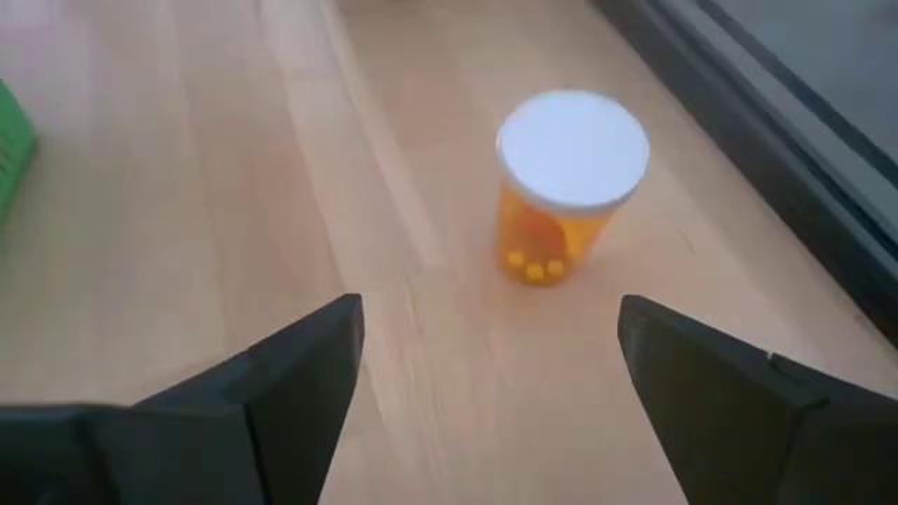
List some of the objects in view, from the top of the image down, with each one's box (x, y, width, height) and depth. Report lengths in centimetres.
black metal frame: [594, 0, 304, 345]; 19.9 cm
orange pill bottle: [495, 90, 155, 196]; 13.8 cm

